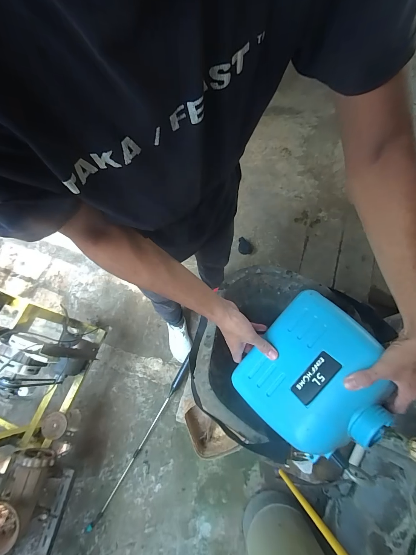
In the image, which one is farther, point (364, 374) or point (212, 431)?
point (212, 431)

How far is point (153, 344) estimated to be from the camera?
143.7 centimetres

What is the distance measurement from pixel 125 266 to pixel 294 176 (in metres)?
1.771

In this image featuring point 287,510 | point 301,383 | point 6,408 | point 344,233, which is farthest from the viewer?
point 344,233

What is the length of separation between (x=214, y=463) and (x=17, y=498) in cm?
78.2

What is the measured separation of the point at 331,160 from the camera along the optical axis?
1879mm

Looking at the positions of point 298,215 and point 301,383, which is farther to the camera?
point 298,215

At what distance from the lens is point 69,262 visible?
1.638m

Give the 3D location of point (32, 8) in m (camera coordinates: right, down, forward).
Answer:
(-0.100, -0.152, 0.144)

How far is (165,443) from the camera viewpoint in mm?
1259

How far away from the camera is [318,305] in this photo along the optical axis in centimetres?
49.3

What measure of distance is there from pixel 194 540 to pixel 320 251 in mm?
1624

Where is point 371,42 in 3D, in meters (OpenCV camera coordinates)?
(0.151, -0.218, 0.236)

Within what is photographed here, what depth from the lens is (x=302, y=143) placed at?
197.4 centimetres

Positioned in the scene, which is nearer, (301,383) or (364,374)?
(364,374)

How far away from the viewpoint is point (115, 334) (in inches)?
57.48

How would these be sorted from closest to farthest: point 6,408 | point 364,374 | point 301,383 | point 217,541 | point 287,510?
point 364,374, point 301,383, point 287,510, point 217,541, point 6,408

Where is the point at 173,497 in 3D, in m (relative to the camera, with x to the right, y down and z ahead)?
(-0.161, 1.034, 1.196)

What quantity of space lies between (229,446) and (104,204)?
3.470ft

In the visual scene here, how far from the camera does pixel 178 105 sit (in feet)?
0.752

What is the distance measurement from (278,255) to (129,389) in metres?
1.170

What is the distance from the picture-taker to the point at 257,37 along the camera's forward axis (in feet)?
0.733

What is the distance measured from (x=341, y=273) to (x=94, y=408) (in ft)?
5.263
